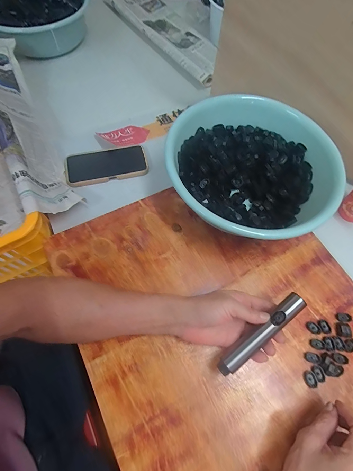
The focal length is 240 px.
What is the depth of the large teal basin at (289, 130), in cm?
45.4
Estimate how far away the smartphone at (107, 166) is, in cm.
51.8
